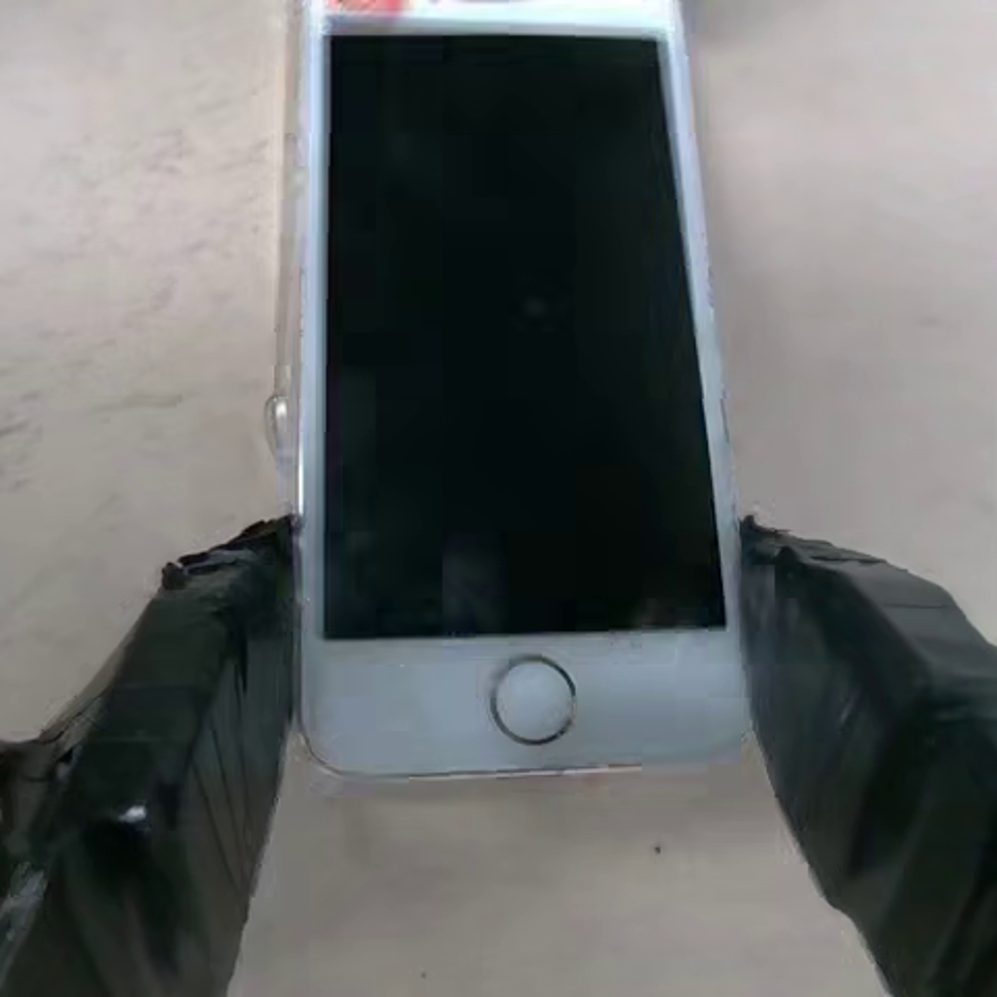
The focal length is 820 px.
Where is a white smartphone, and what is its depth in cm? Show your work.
Location: (518, 509)
Edges: (300, 394), (719, 375)
Apparent size = sqrt((719 - 300)^2 + (394 - 375)^2) = 419 px
Physical size ≈ 5.6 cm
Distance from the camera = focal length * physical size / apparent size = 820 * 5.6 / 419 = 11.0 cm
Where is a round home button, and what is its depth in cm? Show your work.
Location: (532, 705)
Edges: (532, 657), (532, 744)
Apparent size = 744 - 657 = 87 px
Physical size ≈ 1.0 cm
Distance from the camera = focal length * physical size / apparent size = 820 * 1.0 / 87 = 9.4 cm
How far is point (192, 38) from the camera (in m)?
0.131
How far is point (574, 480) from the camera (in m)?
0.104
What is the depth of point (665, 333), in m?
0.110
